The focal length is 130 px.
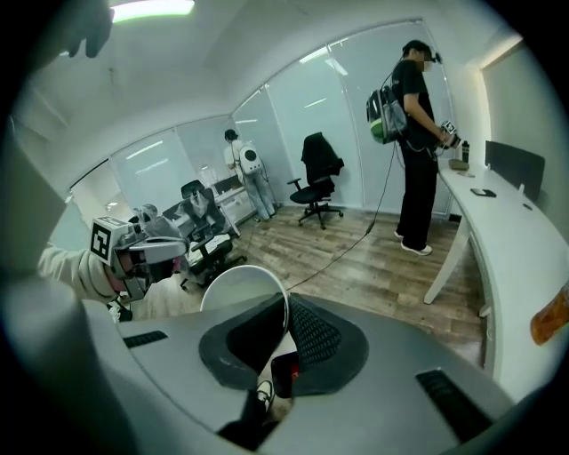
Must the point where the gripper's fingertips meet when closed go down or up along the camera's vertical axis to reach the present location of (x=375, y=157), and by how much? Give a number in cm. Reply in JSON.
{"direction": "up", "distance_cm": 89.1}

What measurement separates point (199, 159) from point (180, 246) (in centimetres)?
272.5

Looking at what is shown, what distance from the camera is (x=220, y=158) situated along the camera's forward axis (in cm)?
235.2

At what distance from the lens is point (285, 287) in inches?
45.63

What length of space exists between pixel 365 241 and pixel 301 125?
178.6 cm

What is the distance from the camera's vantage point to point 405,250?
3.347 ft

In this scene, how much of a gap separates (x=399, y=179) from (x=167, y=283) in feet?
12.017

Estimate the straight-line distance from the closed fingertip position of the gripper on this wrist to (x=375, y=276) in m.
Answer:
1.163

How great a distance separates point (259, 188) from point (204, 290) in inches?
68.86

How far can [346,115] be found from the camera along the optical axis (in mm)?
1252

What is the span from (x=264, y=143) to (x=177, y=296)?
9.431 ft

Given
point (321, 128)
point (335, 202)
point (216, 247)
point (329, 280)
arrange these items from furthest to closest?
point (335, 202)
point (321, 128)
point (216, 247)
point (329, 280)

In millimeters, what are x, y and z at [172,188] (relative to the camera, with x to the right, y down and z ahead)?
(-2003, -683, 1868)

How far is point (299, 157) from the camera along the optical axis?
202.9 cm

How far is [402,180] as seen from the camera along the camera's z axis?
124.7 cm

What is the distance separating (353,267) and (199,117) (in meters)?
3.352

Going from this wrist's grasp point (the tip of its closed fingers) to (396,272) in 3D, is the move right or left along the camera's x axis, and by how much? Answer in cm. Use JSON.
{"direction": "right", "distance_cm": 90.0}

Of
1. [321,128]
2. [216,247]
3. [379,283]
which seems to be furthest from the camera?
[321,128]

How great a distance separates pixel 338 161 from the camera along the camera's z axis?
59.18 inches

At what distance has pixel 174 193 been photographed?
1902mm

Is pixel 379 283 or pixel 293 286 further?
pixel 293 286

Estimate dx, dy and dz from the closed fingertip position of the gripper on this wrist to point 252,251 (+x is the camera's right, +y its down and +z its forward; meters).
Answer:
(-0.496, 0.269, 1.719)

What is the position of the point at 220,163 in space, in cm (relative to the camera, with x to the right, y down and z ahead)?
(-136.3, -130.4, 237.2)

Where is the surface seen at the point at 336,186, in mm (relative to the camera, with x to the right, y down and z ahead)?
(725, -628, 1900)

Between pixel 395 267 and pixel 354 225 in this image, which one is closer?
pixel 395 267

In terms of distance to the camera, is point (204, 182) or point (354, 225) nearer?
point (354, 225)

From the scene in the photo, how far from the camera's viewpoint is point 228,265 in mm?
1497
